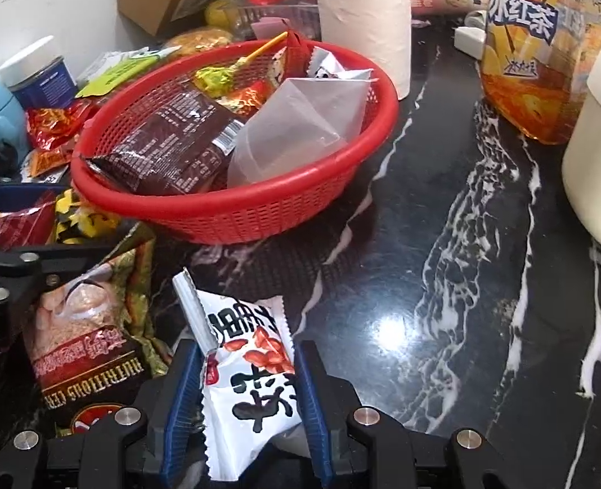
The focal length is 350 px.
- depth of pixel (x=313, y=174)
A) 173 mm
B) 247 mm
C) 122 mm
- C
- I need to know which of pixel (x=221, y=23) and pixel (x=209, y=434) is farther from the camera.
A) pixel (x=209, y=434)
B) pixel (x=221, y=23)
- B
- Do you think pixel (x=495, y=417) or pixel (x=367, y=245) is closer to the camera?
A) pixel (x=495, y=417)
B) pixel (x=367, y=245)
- A
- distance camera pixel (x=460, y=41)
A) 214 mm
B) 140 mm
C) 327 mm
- C
